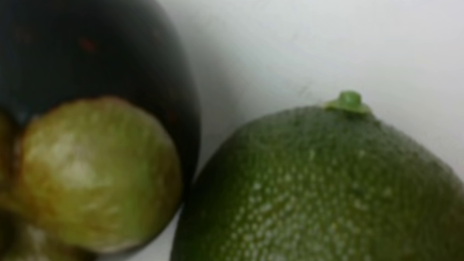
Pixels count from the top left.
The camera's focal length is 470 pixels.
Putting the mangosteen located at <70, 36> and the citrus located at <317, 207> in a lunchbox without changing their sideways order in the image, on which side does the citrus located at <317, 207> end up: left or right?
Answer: right
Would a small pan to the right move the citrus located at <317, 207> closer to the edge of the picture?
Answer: no
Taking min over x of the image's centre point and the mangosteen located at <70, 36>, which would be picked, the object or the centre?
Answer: the object
